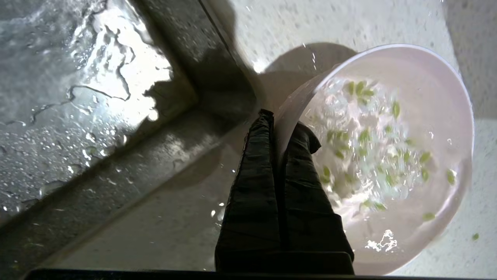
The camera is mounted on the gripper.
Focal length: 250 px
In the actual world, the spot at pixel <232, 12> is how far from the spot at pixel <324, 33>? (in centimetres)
8
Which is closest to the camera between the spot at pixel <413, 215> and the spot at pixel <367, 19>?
spot at pixel <413, 215>
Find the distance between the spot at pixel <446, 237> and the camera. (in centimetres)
30
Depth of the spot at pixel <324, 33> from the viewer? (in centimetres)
20
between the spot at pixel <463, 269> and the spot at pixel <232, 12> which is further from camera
spot at pixel <463, 269>
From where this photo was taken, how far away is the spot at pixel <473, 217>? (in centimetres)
31
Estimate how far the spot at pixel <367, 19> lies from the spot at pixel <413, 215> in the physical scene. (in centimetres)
16
